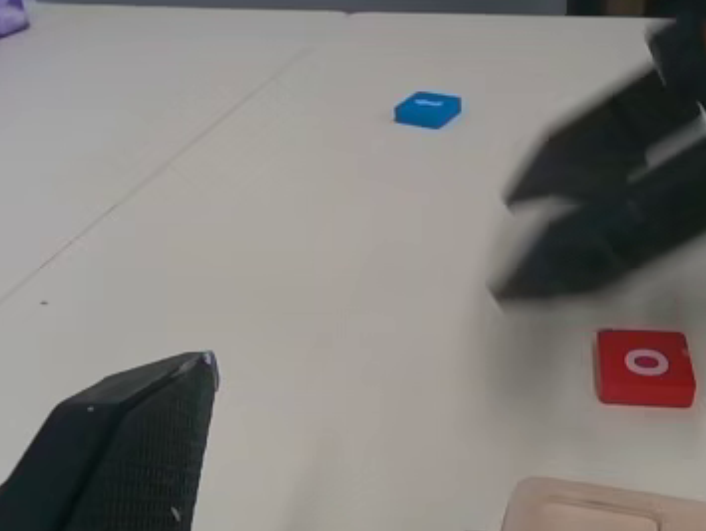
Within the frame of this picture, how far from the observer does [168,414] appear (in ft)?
0.288

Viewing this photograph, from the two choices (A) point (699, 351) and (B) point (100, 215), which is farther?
(B) point (100, 215)

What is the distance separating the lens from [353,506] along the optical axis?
242 millimetres

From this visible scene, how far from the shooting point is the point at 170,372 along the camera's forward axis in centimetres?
9.2

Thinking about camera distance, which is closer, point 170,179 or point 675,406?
point 675,406

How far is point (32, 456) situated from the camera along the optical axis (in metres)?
0.072

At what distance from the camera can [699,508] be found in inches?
8.50

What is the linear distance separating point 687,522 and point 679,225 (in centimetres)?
8.6

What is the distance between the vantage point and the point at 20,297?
1.237 ft

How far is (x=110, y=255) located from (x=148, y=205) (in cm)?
5.1

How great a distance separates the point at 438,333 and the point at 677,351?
0.091 m

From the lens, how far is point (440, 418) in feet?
0.880

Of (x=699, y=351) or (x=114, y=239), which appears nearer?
(x=699, y=351)

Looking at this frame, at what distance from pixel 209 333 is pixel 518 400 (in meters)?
0.133

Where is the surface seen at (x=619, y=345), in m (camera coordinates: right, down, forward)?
(0.098, 0.029, 0.279)

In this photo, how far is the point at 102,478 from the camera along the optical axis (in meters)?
0.071

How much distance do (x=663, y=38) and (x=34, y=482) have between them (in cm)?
20.7

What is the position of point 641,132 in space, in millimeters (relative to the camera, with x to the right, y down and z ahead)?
(92, -43, 246)

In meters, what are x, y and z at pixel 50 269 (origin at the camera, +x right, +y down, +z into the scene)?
(-0.146, 0.003, 0.396)

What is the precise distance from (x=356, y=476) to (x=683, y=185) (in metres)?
0.135

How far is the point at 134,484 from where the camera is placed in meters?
0.077
